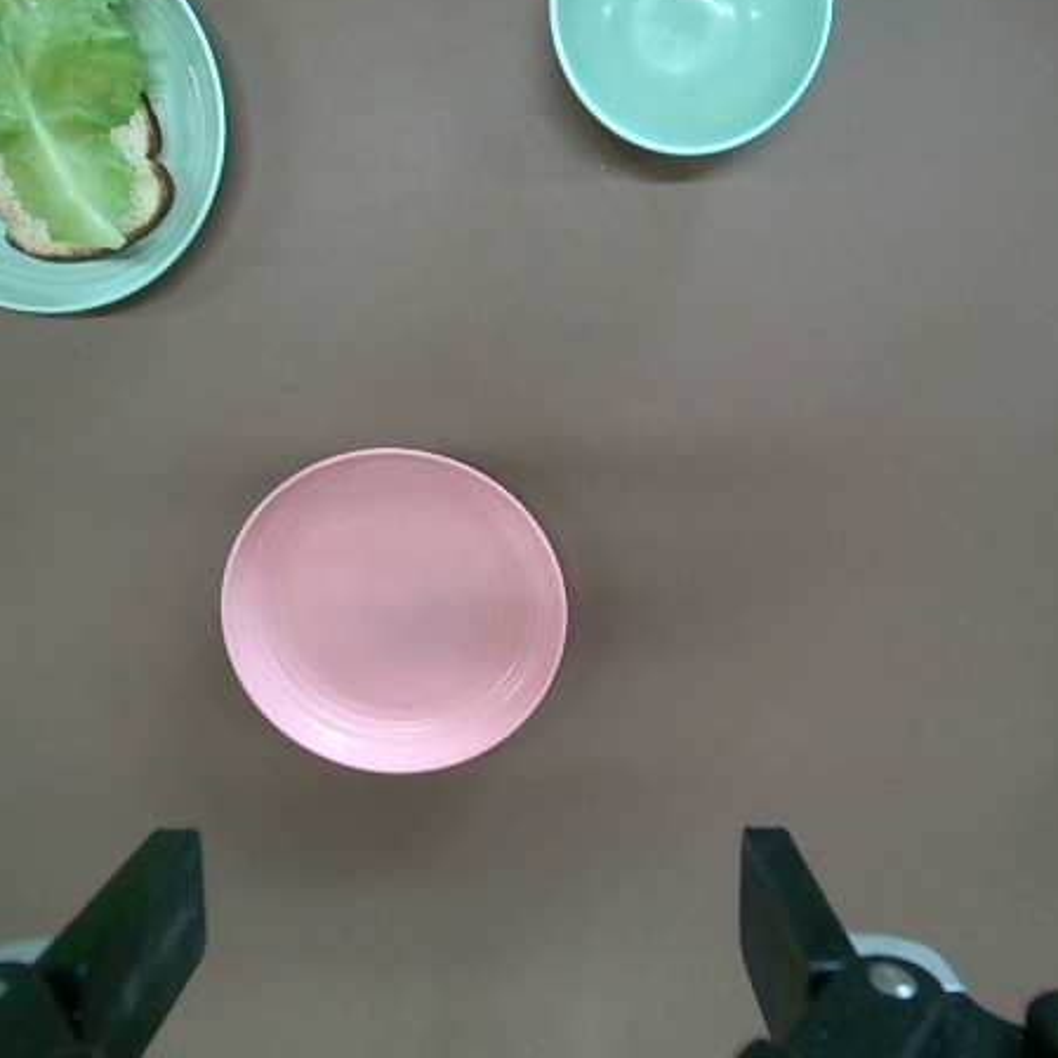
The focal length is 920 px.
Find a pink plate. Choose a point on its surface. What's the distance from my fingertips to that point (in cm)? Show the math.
Where the fingertips would meet: pixel (475, 848), depth ≈ 16.4 cm
Pink plate: pixel (394, 613), depth ≈ 54.7 cm
Ahead = object depth − fingertip depth = 54.7 − 16.4 = 38.3 cm
Right of the fingertips ≈ -7.2 cm
Down from the fingertips ≈ 0.4 cm
Total distance = √(ahead² + right² + down²) = √(38.3² + (-7.2)² + 0.4²) = 39.0 cm
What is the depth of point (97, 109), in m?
0.46
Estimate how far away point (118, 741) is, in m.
0.56
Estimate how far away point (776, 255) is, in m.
0.50
